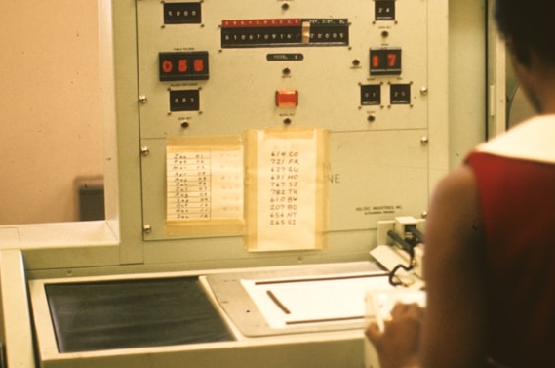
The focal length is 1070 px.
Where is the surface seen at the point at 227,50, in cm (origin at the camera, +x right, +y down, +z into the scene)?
(-10, -26, 207)

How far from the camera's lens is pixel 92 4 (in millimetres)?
4153

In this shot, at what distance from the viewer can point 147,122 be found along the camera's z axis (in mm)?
2063

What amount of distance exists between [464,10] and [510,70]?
0.16 m

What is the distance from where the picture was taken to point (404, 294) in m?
1.37

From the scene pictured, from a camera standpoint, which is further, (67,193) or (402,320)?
(67,193)

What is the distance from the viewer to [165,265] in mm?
2113

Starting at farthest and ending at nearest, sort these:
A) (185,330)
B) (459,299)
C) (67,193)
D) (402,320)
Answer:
(67,193), (185,330), (402,320), (459,299)

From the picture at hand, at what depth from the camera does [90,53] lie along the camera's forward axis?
4.18 metres

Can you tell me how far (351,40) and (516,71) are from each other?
1048mm

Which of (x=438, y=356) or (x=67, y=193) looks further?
(x=67, y=193)

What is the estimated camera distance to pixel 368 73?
2.13 m

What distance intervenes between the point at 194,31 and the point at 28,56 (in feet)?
7.32

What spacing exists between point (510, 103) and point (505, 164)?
1258 millimetres

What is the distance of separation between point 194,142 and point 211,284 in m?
0.28

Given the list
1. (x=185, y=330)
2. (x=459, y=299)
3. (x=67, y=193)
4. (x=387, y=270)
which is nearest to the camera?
(x=459, y=299)

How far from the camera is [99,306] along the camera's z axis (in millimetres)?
1900

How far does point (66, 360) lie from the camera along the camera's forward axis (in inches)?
63.4

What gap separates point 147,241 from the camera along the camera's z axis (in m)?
2.10

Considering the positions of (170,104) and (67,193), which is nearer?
(170,104)

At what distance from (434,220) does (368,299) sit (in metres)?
0.47

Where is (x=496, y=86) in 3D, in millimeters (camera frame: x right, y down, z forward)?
(455, -203, 2196)

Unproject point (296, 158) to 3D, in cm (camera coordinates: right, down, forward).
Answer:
(4, -5, 212)
